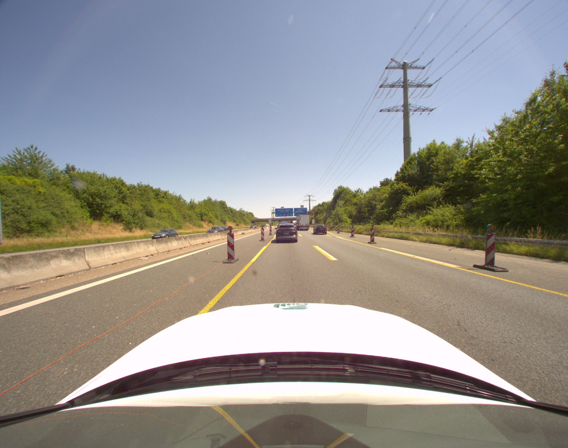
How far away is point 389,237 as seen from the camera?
23090 mm

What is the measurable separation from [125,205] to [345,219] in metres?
45.0

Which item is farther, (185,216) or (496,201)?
(185,216)

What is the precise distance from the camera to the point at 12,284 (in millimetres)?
5312

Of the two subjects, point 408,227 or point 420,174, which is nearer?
point 408,227

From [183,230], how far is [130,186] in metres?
15.7

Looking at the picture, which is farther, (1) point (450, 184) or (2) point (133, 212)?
(2) point (133, 212)

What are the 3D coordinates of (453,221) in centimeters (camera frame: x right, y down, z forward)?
(1515, -7, 1947)

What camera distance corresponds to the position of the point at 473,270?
6.71m

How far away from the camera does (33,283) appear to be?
226 inches

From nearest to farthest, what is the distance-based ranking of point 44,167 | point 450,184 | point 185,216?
point 450,184, point 44,167, point 185,216

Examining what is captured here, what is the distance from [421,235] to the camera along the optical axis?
18160mm

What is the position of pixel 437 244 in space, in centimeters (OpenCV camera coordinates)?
(1092, 154, 1557)

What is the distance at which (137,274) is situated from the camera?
6586 mm

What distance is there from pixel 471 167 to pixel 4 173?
59850 millimetres

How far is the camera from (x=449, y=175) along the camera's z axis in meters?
24.3

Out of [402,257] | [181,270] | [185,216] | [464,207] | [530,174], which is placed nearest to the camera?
[181,270]

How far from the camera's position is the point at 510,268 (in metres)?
7.03

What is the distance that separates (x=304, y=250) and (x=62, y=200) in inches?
1452

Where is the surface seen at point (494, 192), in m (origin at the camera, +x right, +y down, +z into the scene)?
(15.58, -2.25, 16.04)

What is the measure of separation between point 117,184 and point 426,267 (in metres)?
51.1

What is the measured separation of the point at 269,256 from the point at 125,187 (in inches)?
1939

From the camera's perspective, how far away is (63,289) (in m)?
5.17
